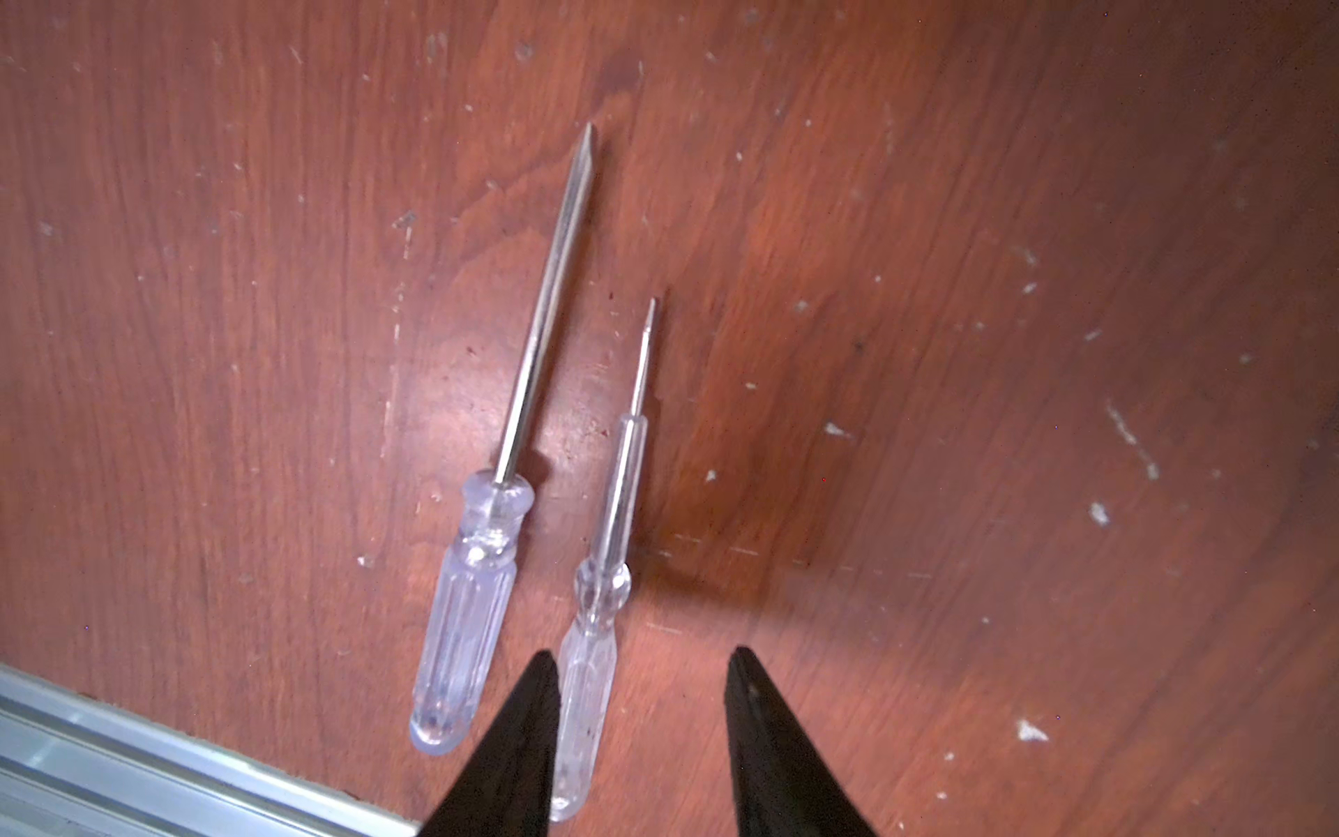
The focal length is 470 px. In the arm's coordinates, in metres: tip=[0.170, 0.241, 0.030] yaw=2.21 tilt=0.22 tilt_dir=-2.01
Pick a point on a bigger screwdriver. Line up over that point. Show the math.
Bigger screwdriver: pixel (471, 609)
Spot straight below the gripper: (662, 611)
Offset right in the picture ≈ -0.047 m
Offset up in the picture ≈ 0.000 m
Picture right, in the arm's axes = (cos(yaw), sin(yaw)) = (cos(2.21), sin(2.21)) = (-0.597, 0.803)
Picture up, in the arm's axes = (-sin(yaw), cos(yaw)) = (-0.803, -0.597)
Move = offset right × picture right + offset up × picture up = -0.047 × (-0.597, 0.803) + 0.000 × (-0.803, -0.597) = (0.028, -0.038) m
New position = tip + move = (0.170, 0.241) + (0.028, -0.038) = (0.198, 0.203) m
Distance to move = √(0.028² + (-0.038)²) = 0.047 m
Already lined up (within 0.02 m)? 0.047 ≥ 0.02, so no
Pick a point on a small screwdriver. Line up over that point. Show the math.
Small screwdriver: pixel (591, 673)
Spot straight below the gripper: (662, 611)
Offset right in the picture ≈ -0.018 m
Offset up in the picture ≈ -0.016 m
Picture right, in the arm's axes = (cos(yaw), sin(yaw)) = (cos(2.21), sin(2.21)) = (-0.597, 0.803)
Picture up, in the arm's axes = (-sin(yaw), cos(yaw)) = (-0.803, -0.597)
Move = offset right × picture right + offset up × picture up = -0.018 × (-0.597, 0.803) + (-0.016) × (-0.803, -0.597) = (0.024, -0.005) m
New position = tip + move = (0.170, 0.241) + (0.024, -0.005) = (0.194, 0.236) m
Distance to move = √(0.024² + (-0.005)²) = 0.025 m
Already lined up (within 0.02 m)? 0.025 ≥ 0.02, so no
